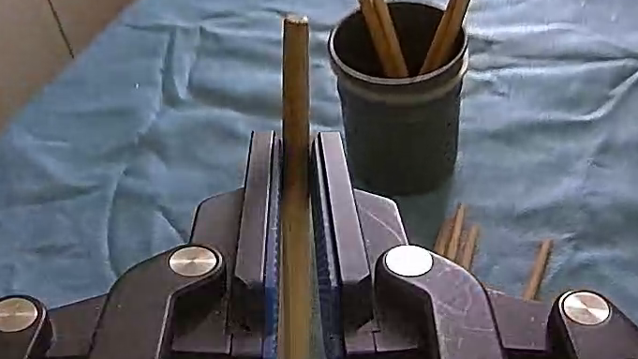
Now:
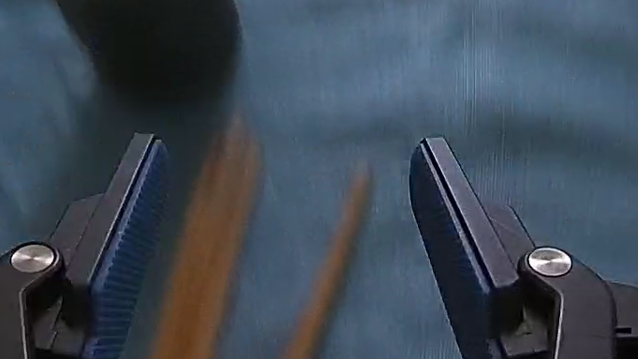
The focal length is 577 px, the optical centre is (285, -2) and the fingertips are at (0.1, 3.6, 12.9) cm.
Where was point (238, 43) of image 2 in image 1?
[454, 149]
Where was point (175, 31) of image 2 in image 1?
[429, 136]
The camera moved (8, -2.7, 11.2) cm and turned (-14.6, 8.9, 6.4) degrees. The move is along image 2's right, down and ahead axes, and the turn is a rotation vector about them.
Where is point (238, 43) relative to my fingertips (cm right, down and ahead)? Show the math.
In image 1: (454, 149)
Lens distortion: too large to triangulate
Depth ≈ 26.6 cm
Right of the camera = (x - centre x) × depth / focal length = (238 - 285) × 26.6 / 577 = -2.2 cm
Down from the camera = (y - centre y) × depth / focal length = (43 - (-2)) × 26.6 / 577 = 2.1 cm
Offset = (right, down, depth) - fingertips = (-2.2, 2.1, 26.6) - (0.1, 3.6, 12.9) = (-2.3, -1.5, 13.7) cm
Between the fingers? no
